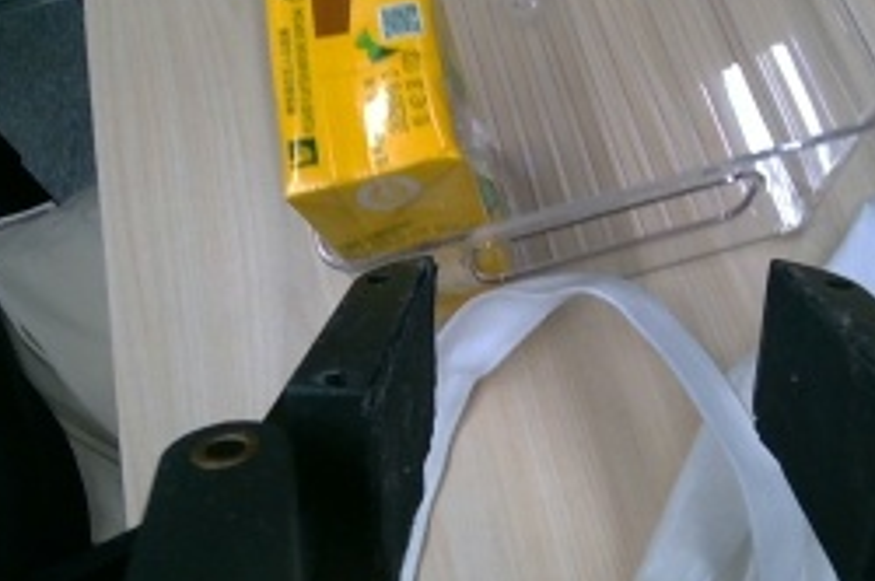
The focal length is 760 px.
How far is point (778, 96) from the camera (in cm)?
28.7
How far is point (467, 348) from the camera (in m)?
0.246
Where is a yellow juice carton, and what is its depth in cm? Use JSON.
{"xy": [379, 173], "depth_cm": 16.4}
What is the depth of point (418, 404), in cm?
8.8
